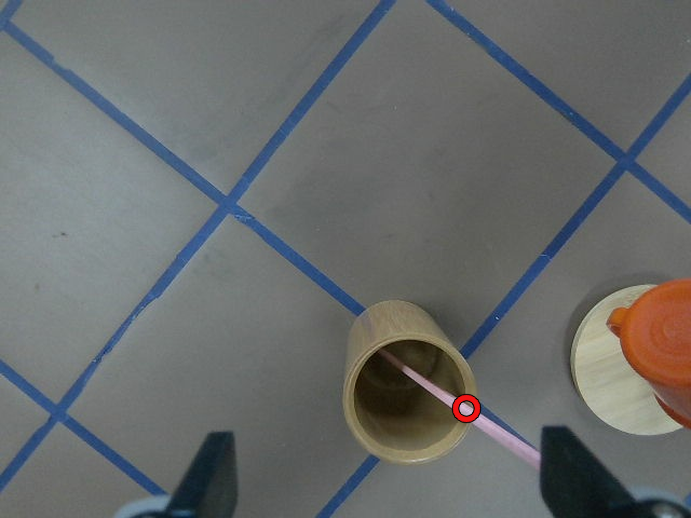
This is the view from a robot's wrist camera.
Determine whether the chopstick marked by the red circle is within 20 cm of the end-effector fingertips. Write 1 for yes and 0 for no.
1
